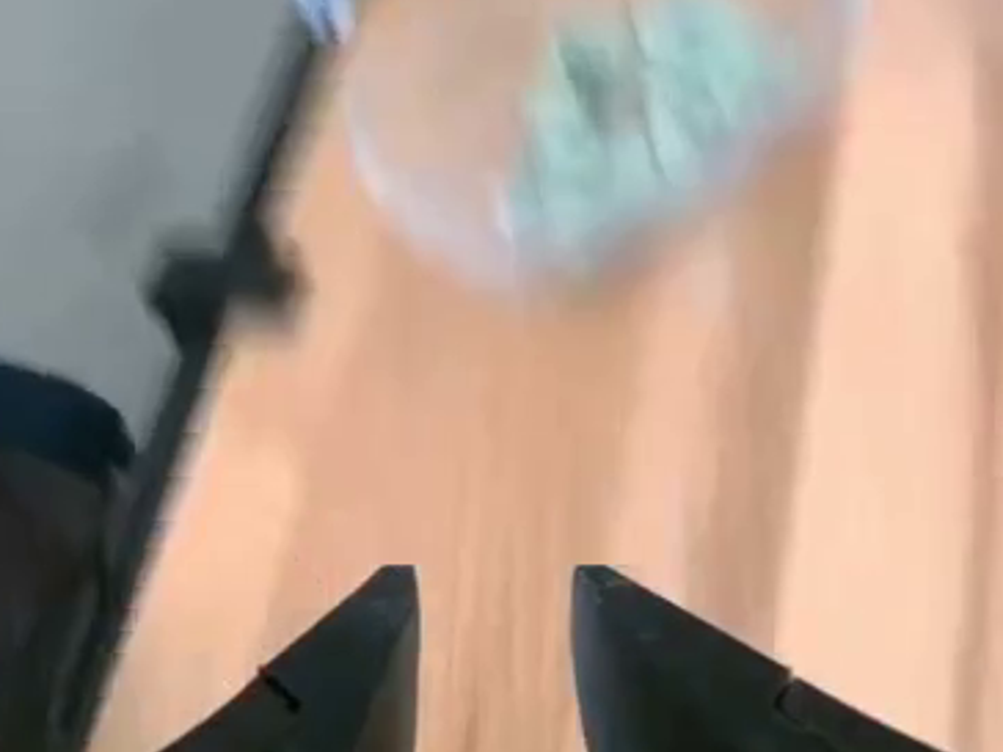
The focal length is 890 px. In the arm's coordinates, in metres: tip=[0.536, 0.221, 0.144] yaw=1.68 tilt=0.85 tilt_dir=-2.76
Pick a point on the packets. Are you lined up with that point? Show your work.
Packets: at (648, 72)
Where the gripper would land if it went straight down: (605, 742)
Error right in the picture ≈ 0.036 m
Error up in the picture ≈ 0.211 m
Picture right, in the arm's axes = (cos(yaw), sin(yaw)) = (cos(1.68), sin(1.68)) = (-0.109, 0.994)
Picture up, in the arm's axes = (-sin(yaw), cos(yaw)) = (-0.994, -0.109)
Move = error right × picture right + error up × picture up = 0.036 × (-0.109, 0.994) + 0.211 × (-0.994, -0.109) = (-0.214, 0.013) m
Goal = tip + move = (0.536, 0.221) + (-0.214, 0.013) = (0.322, 0.234) m
Distance to move = √((-0.214)² + 0.013²) = 0.214 m
Lined up (within 0.02 m)? 0.214 ≥ 0.02, so no
